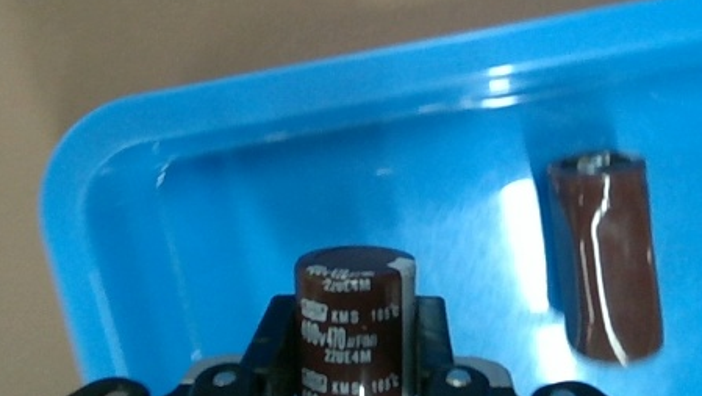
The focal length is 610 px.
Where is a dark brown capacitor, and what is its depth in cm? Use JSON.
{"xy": [599, 187], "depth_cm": 17.6}
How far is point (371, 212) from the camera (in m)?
0.204
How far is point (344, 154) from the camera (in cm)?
20.1
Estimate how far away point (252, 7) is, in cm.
19.7
